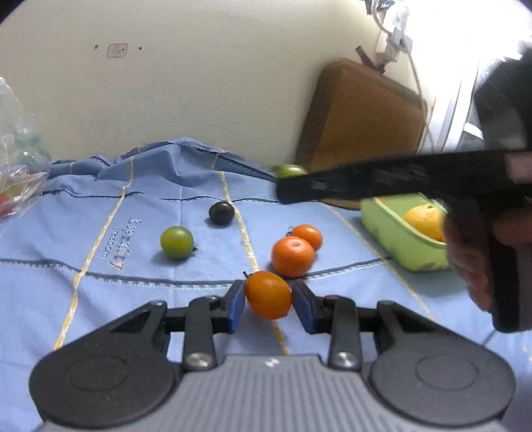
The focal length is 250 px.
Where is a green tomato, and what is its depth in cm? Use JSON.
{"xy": [177, 242], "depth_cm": 20.4}
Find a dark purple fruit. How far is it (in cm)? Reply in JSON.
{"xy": [221, 213], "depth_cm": 27.4}
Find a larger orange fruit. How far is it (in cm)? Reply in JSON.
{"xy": [292, 252], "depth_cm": 21.3}
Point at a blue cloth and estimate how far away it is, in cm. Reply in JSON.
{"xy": [139, 266], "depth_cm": 19.4}
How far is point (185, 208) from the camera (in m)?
0.301
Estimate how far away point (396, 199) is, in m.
0.392
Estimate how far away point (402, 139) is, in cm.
53.9
